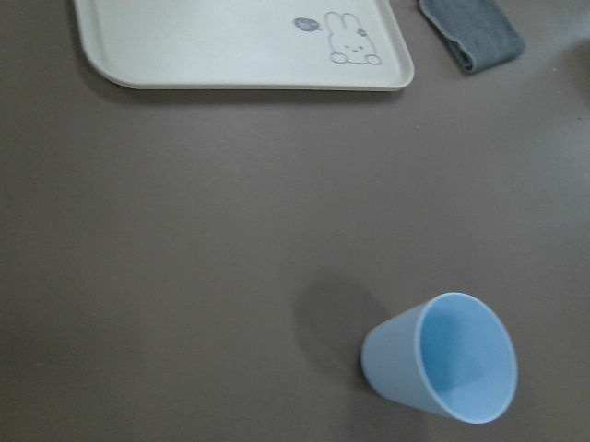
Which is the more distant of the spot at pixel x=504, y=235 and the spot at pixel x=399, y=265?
spot at pixel x=504, y=235

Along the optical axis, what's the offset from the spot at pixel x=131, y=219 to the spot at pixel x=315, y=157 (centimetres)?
7.7

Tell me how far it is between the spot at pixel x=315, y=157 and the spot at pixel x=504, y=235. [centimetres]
21.1

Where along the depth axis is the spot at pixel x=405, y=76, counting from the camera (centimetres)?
43.9

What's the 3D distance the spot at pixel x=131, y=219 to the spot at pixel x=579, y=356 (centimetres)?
42.5

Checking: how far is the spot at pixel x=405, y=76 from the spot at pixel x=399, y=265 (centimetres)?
20.1

